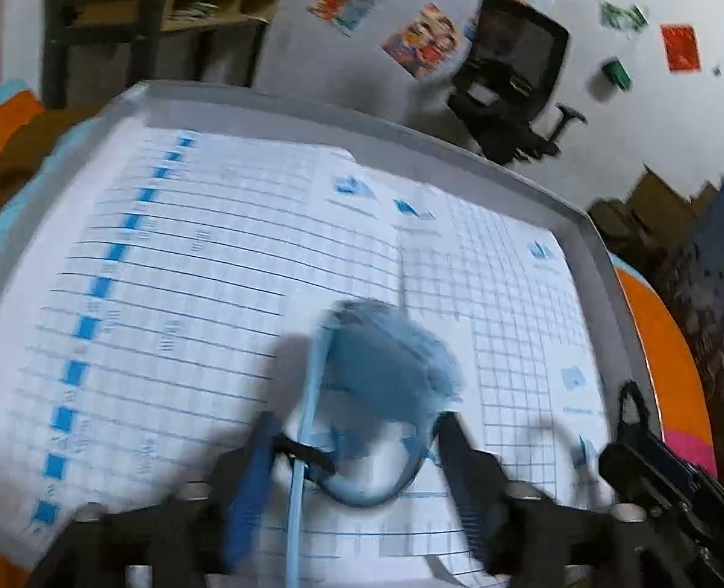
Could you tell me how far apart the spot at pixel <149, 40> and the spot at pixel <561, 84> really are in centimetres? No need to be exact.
Estimated: 196cm.

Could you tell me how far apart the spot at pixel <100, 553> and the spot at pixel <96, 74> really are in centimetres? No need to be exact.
Estimated: 124cm.

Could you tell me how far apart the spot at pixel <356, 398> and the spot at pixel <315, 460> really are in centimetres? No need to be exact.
Estimated: 4cm.

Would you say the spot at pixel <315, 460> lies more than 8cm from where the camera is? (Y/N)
Y

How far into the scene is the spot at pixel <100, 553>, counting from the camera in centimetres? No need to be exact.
5cm, roughly.

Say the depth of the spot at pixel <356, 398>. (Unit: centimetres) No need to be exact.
Close to 13cm.

